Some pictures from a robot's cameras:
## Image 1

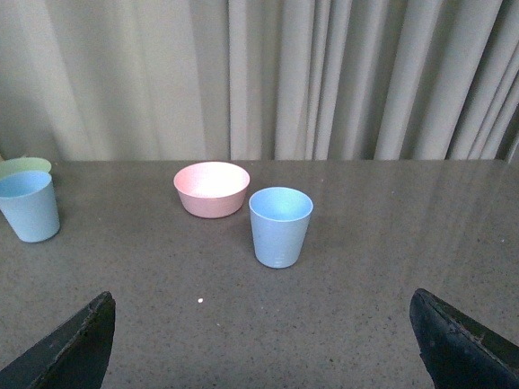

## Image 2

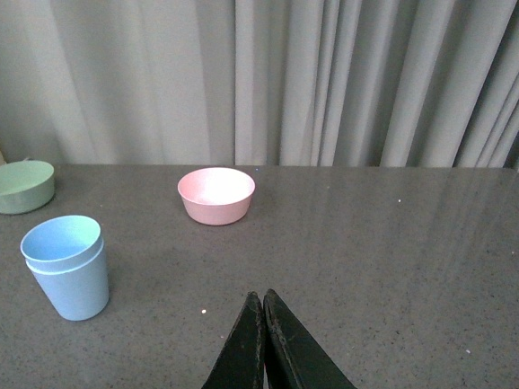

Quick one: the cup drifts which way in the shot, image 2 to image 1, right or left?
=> right
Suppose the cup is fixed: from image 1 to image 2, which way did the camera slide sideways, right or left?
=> right
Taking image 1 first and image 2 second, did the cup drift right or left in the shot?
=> left
